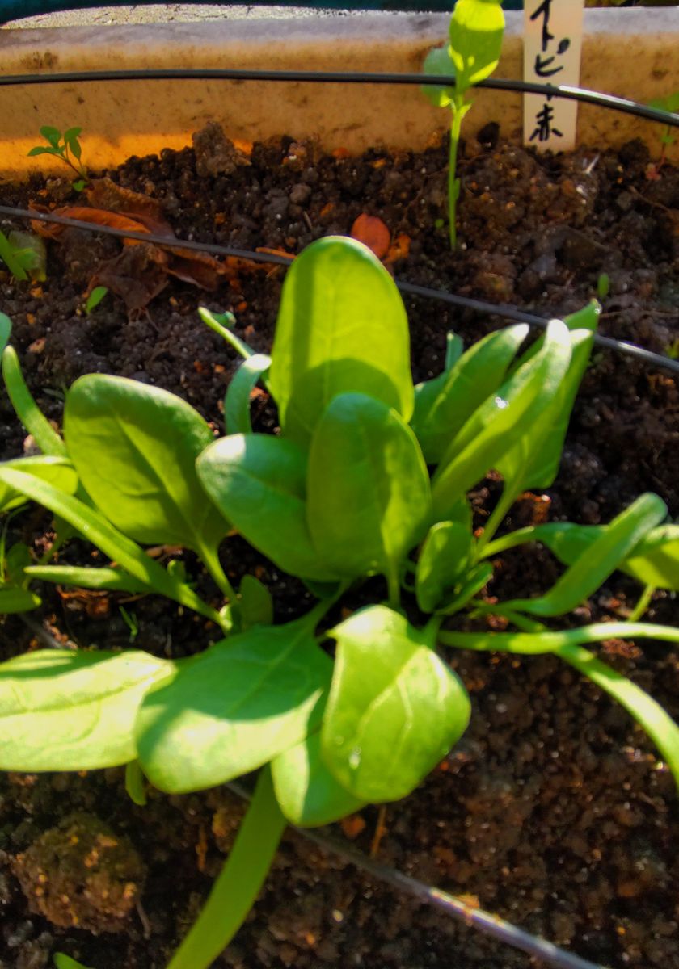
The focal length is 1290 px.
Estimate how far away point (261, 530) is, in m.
0.313
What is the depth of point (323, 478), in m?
0.301
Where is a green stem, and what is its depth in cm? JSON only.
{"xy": [454, 173], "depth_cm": 41.3}
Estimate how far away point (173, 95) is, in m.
0.442
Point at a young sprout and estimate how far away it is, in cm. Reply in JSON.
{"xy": [64, 151], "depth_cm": 44.6}
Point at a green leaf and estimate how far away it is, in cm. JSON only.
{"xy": [338, 335], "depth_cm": 31.6}
